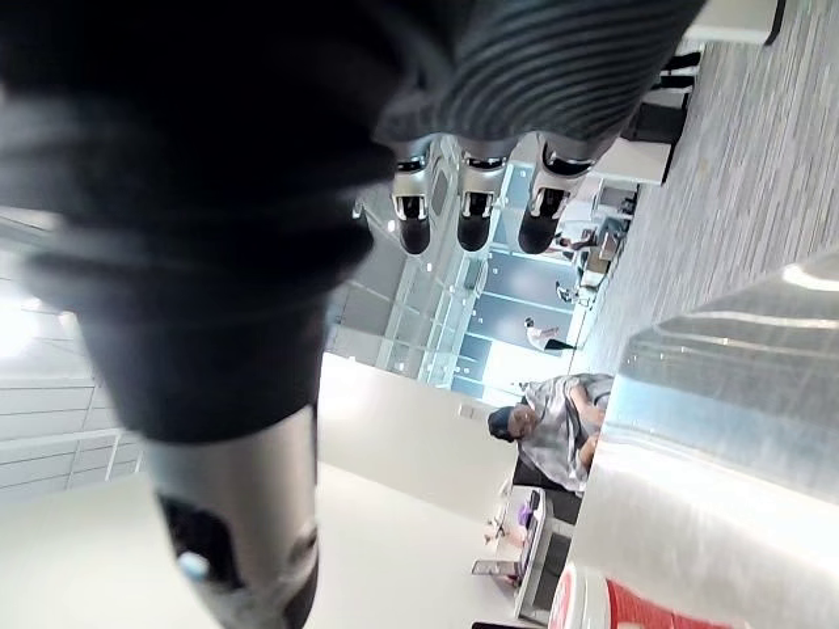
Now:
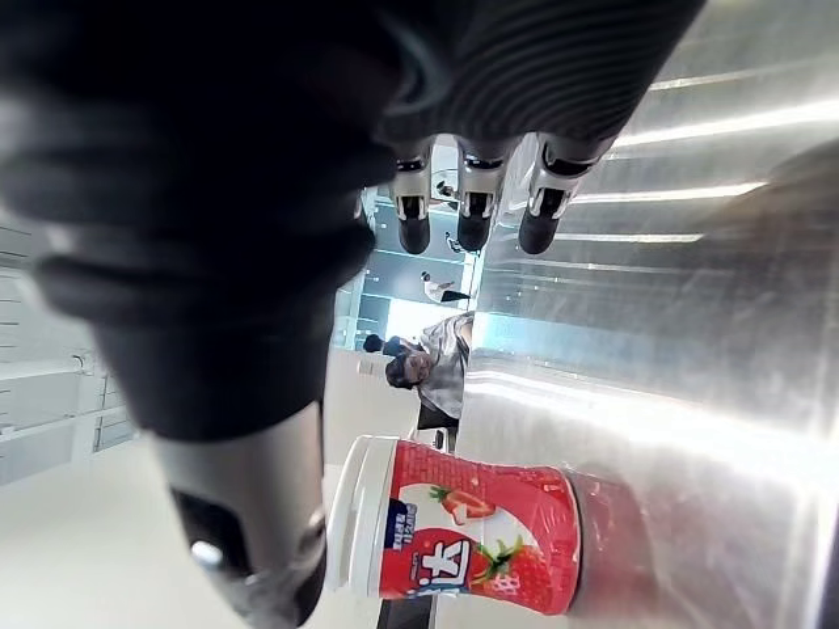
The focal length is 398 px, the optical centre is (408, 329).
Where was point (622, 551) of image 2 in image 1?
out of view
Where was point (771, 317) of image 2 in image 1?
out of view
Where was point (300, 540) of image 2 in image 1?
on the gripper
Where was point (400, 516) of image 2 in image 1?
out of view
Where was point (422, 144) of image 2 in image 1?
on the gripper
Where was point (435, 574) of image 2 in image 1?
out of view
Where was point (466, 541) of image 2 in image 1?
out of view
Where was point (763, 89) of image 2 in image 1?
out of view
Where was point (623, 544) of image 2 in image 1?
out of view
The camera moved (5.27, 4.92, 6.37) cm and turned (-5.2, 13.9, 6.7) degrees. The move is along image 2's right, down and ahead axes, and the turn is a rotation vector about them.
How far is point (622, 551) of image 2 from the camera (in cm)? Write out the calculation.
Match in image 1: out of view, so can't triangulate
Depth by eye ≈ 13.4 cm
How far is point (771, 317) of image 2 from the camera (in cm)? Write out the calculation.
Match in image 1: out of view, so can't triangulate
Depth by eye ≈ 9.1 cm
